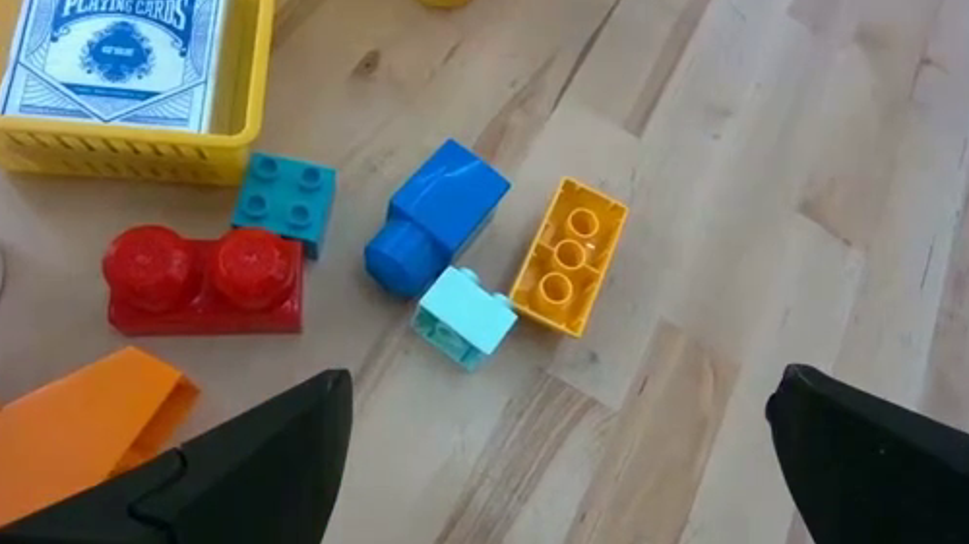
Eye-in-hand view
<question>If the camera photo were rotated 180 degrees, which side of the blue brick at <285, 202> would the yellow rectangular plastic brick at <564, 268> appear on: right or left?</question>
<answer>Left.</answer>
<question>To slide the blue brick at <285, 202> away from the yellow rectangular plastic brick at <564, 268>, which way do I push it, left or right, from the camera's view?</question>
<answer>Left.</answer>
